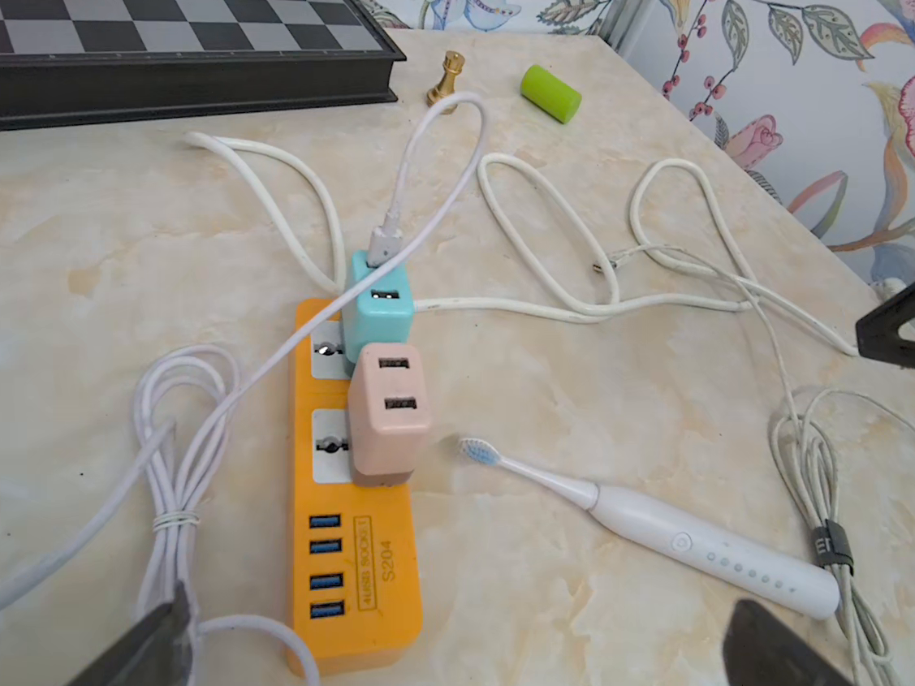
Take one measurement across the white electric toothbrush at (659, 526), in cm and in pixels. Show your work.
Real size ~ 21.1 cm
Edges: (459, 442), (838, 602)
Size in pixels = sqrt((838 - 459)**2 + (602 - 442)**2) = 411 px
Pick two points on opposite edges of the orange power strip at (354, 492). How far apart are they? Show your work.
Real size ~ 4.8 cm
Edges: (292, 499), (407, 487)
Size in pixels = sqrt((407 - 292)**2 + (499 - 487)**2) = 116 px
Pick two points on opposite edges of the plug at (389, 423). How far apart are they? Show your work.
Real size ~ 5.5 cm
Edges: (389, 343), (389, 485)
Size in pixels = 485 - 343 = 142 px
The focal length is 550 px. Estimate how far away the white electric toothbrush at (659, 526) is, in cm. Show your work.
Depth = focal length * real size / size in pixels = 550 * 21.1 / 411 = 28.2 cm
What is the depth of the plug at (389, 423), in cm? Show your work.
Depth = focal length * real size / size in pixels = 550 * 5.5 / 142 = 21.3 cm
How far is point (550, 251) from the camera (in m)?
0.418
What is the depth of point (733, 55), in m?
0.681
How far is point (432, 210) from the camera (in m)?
0.407
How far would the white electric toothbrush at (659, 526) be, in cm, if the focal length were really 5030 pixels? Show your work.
Depth = focal length * real size / size in pixels = 5030 * 21.1 / 411 = 258.2 cm
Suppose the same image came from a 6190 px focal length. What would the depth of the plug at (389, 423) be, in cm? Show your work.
Depth = focal length * real size / size in pixels = 6190 * 5.5 / 142 = 239.8 cm
